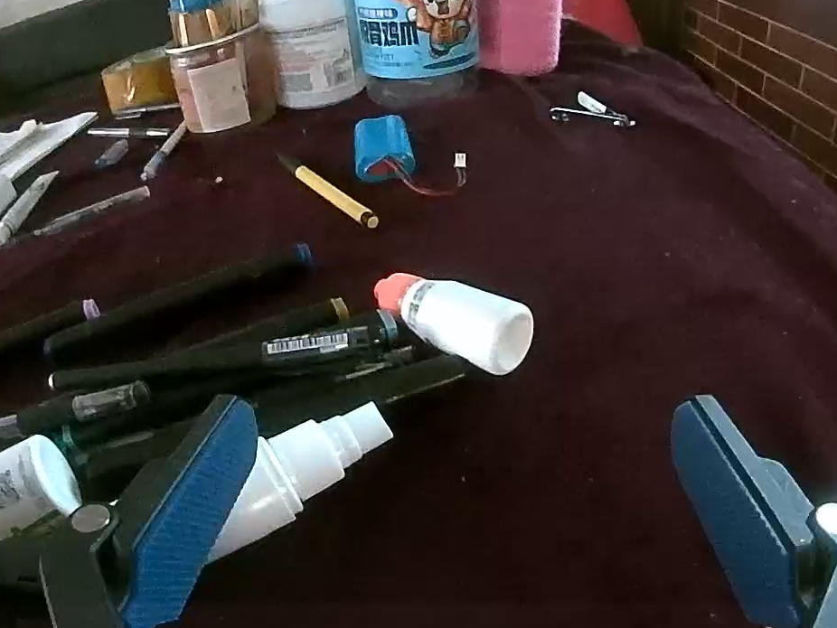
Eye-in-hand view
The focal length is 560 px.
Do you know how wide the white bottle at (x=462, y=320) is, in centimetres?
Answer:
about 2.6 cm
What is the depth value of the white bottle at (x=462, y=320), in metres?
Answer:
about 0.200 m
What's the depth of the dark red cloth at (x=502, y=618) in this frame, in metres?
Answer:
about 0.131 m
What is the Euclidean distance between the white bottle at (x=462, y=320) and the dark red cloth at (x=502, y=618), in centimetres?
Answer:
about 10.5 cm
